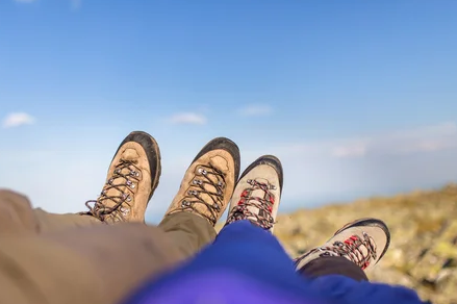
The width across the brown hiking boot at pixel (354,244) works out to 0.3 ft.
In this image, the depth of the hiking boot at pixel (129,180) is roughly 4.2 ft.
To grasp the hiking boot at pixel (129,180), the gripper must open about 0.3 ft.
The depth of the brown hiking boot at pixel (354,244) is 4.0 ft.
The hiking boot at pixel (129,180) lies at a distance from the brown hiking boot at pixel (354,244) of about 1.6 ft.
